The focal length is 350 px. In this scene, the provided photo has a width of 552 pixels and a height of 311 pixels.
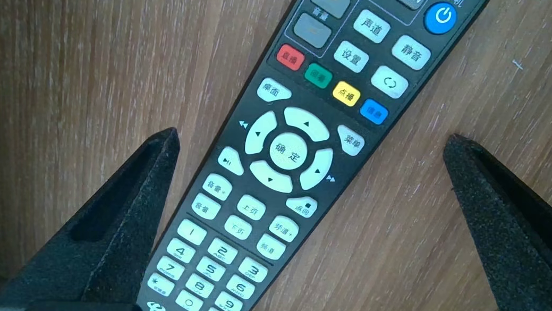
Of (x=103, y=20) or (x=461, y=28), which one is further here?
(x=103, y=20)

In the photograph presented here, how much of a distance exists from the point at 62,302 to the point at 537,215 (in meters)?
0.107

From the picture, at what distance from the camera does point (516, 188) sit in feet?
0.301

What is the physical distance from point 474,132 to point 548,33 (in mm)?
37

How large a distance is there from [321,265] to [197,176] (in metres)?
0.069

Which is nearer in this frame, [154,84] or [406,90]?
[406,90]

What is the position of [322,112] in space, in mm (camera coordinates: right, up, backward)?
(15, 14, -113)

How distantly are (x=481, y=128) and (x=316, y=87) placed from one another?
6.2cm

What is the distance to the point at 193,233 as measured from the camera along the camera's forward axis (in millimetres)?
138

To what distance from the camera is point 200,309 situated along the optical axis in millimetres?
151

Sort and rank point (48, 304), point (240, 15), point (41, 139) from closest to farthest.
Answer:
point (48, 304) → point (240, 15) → point (41, 139)

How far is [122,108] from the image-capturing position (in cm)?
14.8

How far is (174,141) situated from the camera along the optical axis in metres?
0.123

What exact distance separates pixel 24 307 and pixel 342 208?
0.356 feet

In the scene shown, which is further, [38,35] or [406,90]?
[38,35]

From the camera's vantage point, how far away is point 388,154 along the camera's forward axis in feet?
0.432

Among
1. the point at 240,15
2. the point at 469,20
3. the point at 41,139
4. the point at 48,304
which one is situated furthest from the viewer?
the point at 41,139

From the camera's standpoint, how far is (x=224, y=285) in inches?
5.73

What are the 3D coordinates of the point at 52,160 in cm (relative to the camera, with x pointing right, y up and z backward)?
(-10.6, -0.3, -16.6)

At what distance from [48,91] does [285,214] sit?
0.383 ft

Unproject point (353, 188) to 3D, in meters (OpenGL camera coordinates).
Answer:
(0.031, -0.014, -0.139)

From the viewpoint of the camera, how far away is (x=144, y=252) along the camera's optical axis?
9.8 centimetres

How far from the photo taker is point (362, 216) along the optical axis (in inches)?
5.64
